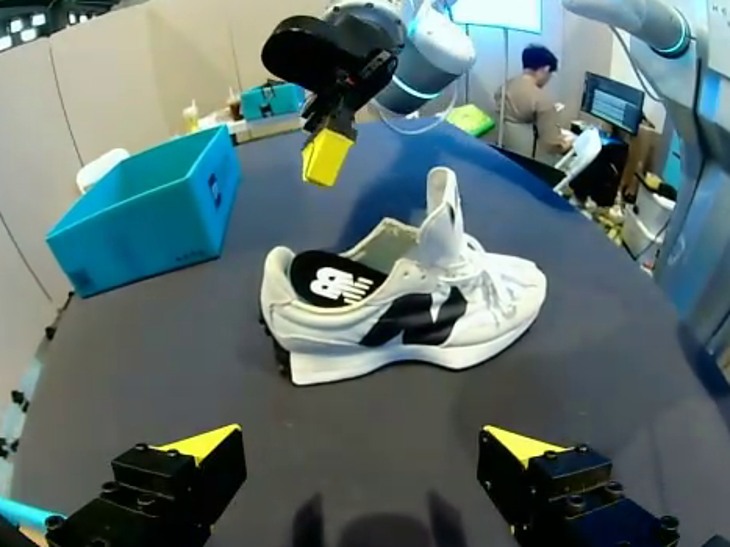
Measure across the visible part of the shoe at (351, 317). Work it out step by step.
True size ≈ 21.6 cm
Endpoints: (277, 355), (484, 251)
Size in the image = √((484 - 277)² + (355 - 251)²) = 232 px
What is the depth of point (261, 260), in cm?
45.8
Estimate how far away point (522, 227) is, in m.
0.477
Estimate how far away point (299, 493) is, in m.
0.233
